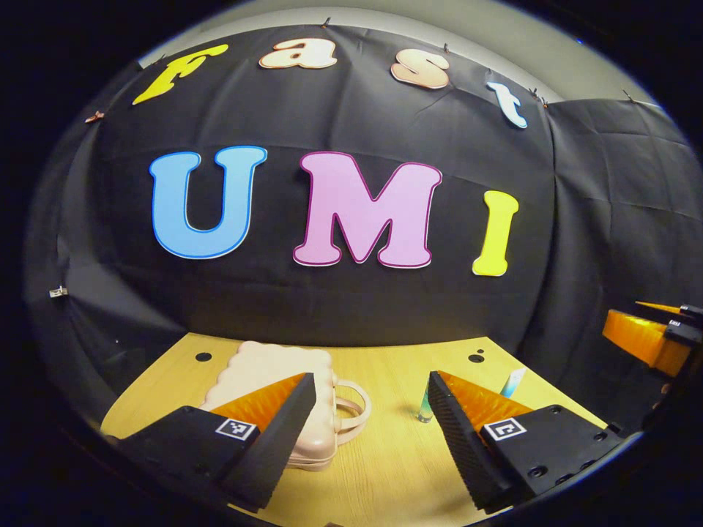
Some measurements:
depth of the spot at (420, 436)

33.5 centimeters

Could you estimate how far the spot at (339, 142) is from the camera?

50.0 centimeters

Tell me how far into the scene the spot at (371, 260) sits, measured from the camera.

59.1 centimeters

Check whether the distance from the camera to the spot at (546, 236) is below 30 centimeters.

no

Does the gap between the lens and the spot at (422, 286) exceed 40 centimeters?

yes

